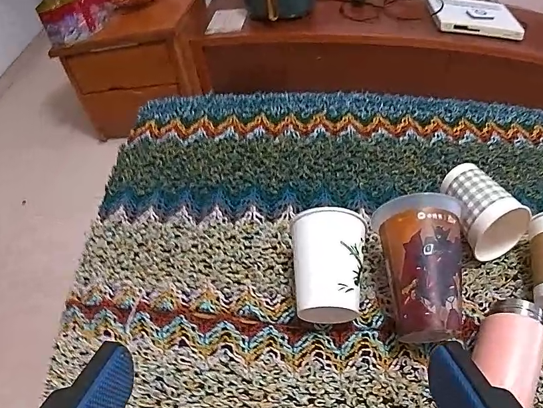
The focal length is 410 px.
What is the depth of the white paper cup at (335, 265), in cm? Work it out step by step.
Physical size ~ 5.6 cm
Opposite edges: (294, 265), (361, 265)
Size in pixels = 361 - 294 = 67 px
Distance = focal length * physical size / size in pixels = 410 * 5.6 / 67 = 34.3 cm
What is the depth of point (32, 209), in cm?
138.2
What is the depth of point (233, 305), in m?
0.383
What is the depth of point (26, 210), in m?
1.387
